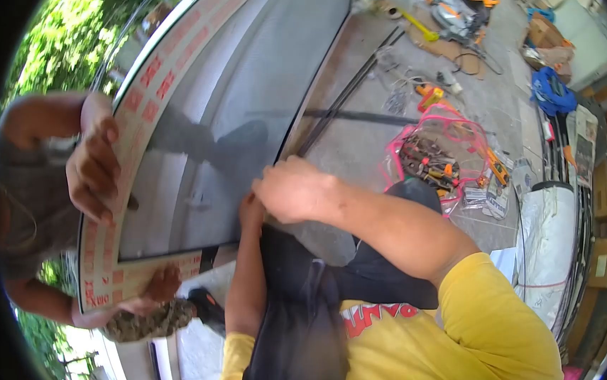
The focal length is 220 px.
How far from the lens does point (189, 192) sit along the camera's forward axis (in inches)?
30.72

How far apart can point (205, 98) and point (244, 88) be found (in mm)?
182

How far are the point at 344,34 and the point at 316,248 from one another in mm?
963

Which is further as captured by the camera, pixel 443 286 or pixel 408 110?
pixel 408 110

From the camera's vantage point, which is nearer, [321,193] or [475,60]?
[321,193]

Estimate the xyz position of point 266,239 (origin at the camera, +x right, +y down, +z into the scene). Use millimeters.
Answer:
(-95, 125, 538)

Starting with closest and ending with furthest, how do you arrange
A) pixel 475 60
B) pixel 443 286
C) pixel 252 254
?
pixel 443 286
pixel 252 254
pixel 475 60

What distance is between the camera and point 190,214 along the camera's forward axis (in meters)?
0.79

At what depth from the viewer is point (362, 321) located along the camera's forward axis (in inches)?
11.77

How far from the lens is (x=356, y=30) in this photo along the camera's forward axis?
0.82m

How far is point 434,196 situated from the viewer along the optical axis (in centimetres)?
32.7

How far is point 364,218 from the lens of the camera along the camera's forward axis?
0.807 feet

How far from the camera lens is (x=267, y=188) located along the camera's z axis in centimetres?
28.9

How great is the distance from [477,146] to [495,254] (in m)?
0.47

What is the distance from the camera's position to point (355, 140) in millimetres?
769

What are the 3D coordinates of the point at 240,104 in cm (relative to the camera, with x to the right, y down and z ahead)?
(-27.8, -36.4, 86.0)

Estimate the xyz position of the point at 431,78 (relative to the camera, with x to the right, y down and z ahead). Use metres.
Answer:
(0.546, -0.490, 0.739)

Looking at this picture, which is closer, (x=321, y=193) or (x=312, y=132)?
(x=321, y=193)

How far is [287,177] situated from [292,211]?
0.139ft

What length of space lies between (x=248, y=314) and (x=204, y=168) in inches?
24.67

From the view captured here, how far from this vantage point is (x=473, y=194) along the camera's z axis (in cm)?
64.9

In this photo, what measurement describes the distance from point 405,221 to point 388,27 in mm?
1059

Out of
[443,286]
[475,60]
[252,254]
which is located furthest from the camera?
[475,60]
